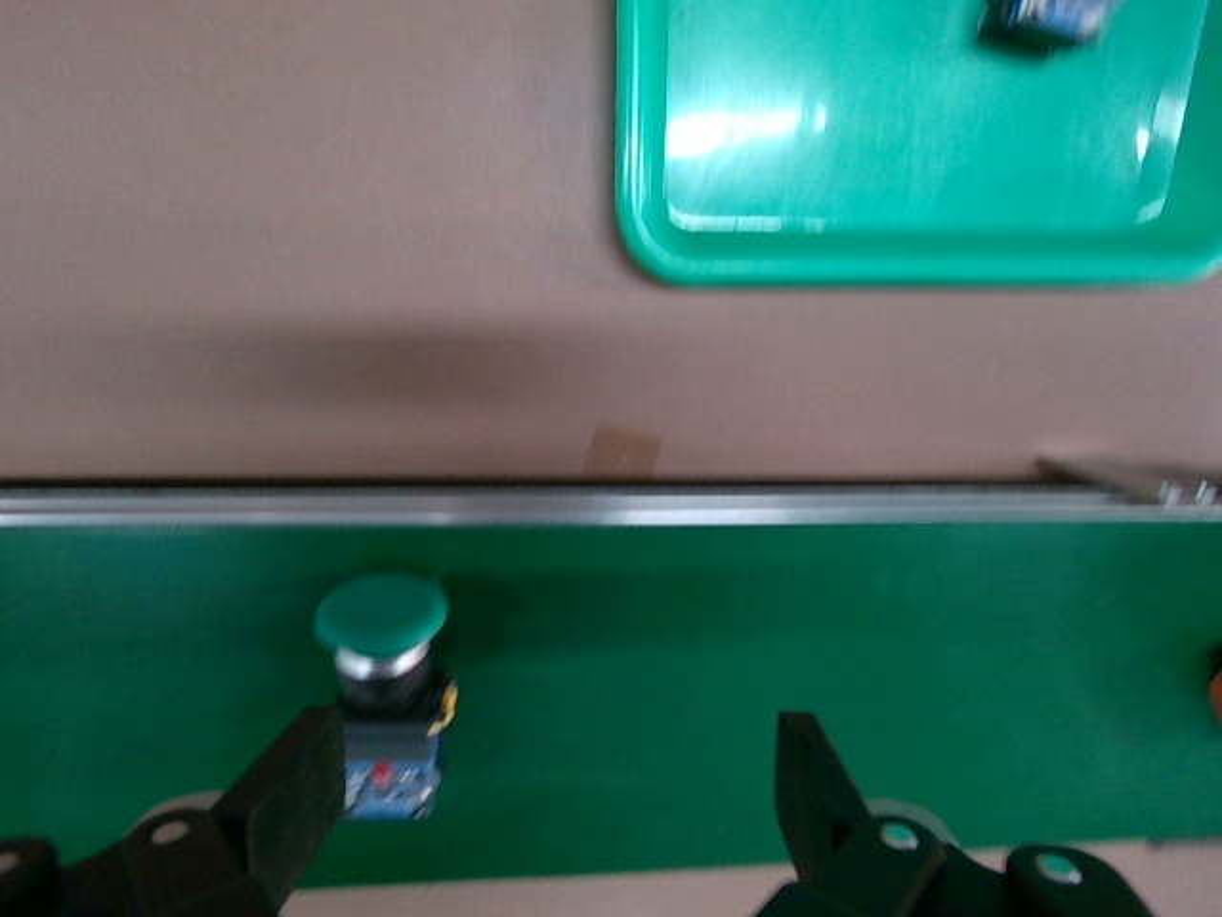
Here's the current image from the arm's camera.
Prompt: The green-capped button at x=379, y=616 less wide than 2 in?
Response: yes

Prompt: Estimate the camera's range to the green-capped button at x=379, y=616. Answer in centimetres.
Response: 24.0 cm

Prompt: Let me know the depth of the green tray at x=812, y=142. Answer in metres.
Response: 0.287 m

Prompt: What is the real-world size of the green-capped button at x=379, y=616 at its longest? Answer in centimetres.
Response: 4.2 cm

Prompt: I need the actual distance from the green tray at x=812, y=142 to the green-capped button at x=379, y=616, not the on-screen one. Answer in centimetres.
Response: 23.7 cm

